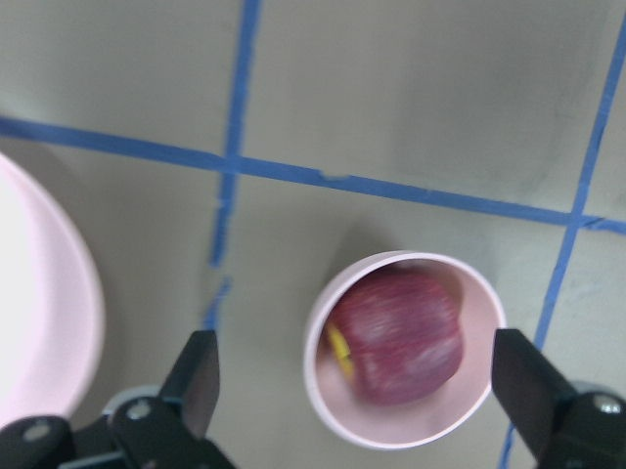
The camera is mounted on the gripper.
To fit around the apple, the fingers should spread 0.073 meters.
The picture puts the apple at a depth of 0.244 meters.
